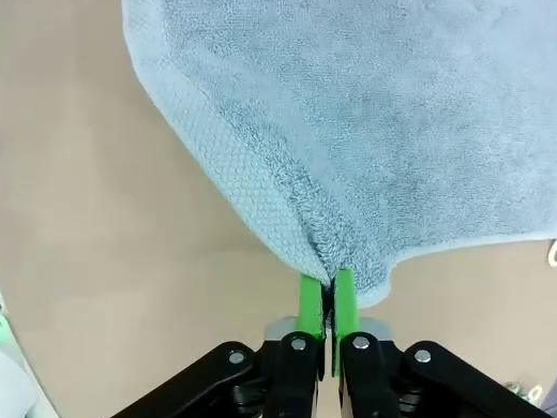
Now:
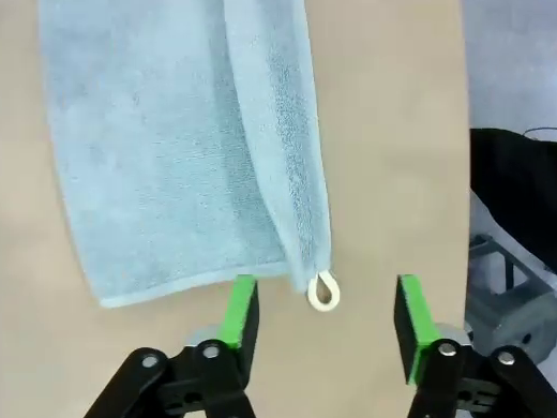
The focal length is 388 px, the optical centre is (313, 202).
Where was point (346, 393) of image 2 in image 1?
[535, 328]
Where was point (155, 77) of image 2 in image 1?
[522, 82]
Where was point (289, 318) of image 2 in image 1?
[534, 271]
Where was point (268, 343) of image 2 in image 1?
[516, 289]
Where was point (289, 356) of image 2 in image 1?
[522, 299]
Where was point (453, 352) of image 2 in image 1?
on the gripper
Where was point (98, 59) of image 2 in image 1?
[486, 51]
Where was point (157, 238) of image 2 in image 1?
[488, 207]
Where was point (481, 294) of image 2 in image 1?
hidden
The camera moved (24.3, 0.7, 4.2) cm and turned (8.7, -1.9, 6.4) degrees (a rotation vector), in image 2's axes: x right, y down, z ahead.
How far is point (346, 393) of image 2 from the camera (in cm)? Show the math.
Match in image 1: (535, 328)
Lens distortion: too large to triangulate
Depth ≈ 28.5 cm
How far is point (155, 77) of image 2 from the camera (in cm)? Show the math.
Match in image 1: (522, 82)
Lens distortion: too large to triangulate
Depth ≈ 20.8 cm
